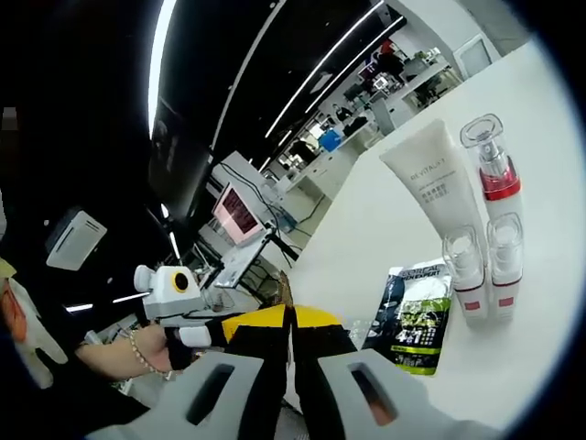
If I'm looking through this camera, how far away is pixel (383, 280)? Roughly 28.9 centimetres from the viewpoint.
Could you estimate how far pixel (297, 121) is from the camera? Looks like 505.8 centimetres.
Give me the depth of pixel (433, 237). It's about 25.3 centimetres away.
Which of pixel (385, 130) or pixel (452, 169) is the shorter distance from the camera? Pixel (452, 169) is nearer the lens.
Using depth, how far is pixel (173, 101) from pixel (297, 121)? 380.5 centimetres or so.
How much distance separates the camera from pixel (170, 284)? It's roughly 19.5 centimetres from the lens.
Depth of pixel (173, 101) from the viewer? It's about 193.6 centimetres away.
